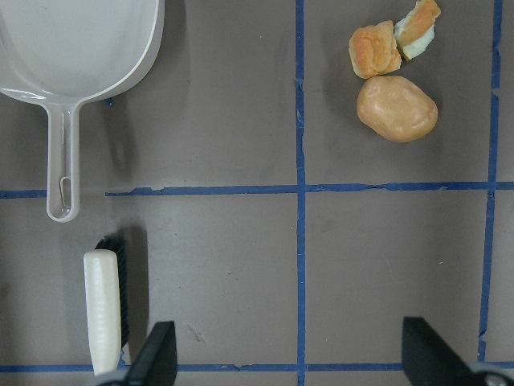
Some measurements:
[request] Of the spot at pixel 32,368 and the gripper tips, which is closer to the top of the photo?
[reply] The gripper tips
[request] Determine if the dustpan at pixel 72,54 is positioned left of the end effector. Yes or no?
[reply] Yes
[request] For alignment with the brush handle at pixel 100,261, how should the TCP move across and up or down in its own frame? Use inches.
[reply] Left 7.7 in, then down 2.0 in
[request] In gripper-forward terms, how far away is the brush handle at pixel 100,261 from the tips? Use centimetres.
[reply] Around 26.6 cm
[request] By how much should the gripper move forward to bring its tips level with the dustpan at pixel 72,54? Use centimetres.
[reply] Around 32.1 cm
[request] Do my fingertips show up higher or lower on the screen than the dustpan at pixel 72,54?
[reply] Lower
